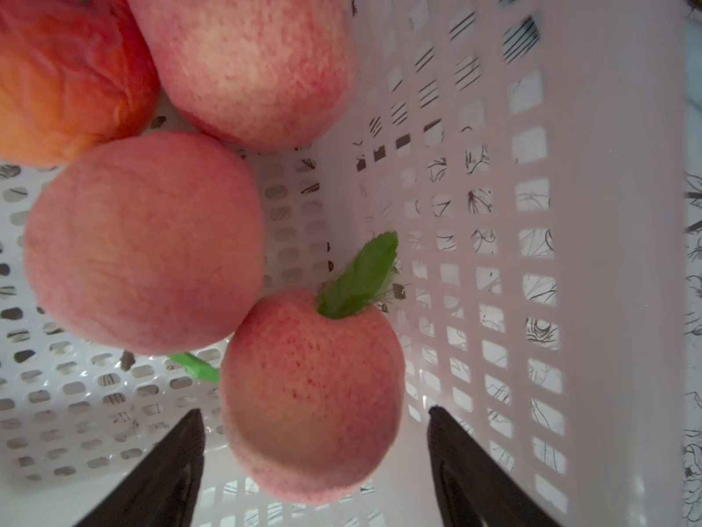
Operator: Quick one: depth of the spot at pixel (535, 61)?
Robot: 7.2 cm
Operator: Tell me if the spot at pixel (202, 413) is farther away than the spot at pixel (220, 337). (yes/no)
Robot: yes
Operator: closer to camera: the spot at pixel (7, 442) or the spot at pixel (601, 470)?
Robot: the spot at pixel (601, 470)
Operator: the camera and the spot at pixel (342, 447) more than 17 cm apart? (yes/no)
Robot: no
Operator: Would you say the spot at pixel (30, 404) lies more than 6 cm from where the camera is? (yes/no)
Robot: yes
